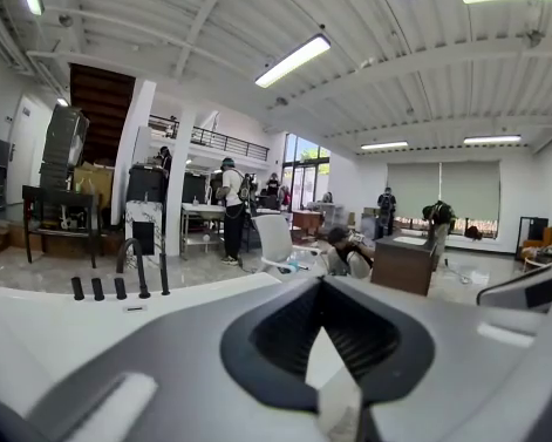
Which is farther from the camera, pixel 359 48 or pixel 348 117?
pixel 348 117

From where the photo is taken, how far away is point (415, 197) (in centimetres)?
385.8

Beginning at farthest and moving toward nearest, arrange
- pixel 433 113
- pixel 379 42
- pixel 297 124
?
pixel 297 124, pixel 433 113, pixel 379 42

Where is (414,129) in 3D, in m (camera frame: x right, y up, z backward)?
(2.771, 1.832, -2.586)

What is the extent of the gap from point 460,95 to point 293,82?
2.636 m

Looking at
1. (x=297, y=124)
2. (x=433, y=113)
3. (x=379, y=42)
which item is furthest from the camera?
(x=297, y=124)

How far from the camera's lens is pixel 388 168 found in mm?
4262

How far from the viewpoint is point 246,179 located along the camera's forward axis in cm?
270.3

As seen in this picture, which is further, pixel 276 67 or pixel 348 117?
pixel 348 117

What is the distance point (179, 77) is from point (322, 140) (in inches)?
135.87

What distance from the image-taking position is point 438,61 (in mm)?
858

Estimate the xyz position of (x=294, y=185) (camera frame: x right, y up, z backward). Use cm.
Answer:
(55.6, 106.9, -531.6)

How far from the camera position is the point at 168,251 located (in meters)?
2.658

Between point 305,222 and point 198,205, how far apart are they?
2.282 meters

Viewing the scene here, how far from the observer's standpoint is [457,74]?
3.236 ft

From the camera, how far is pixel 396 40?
96.8 centimetres

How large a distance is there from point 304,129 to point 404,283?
3.835 metres

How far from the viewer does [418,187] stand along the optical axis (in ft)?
12.344

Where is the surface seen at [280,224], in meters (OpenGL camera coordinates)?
(0.043, -0.034, -1.691)

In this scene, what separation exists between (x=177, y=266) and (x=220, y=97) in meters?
2.743

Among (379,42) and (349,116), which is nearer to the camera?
(379,42)

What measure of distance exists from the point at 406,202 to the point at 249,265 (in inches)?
170.98

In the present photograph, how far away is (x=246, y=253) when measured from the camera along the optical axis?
10.677 feet
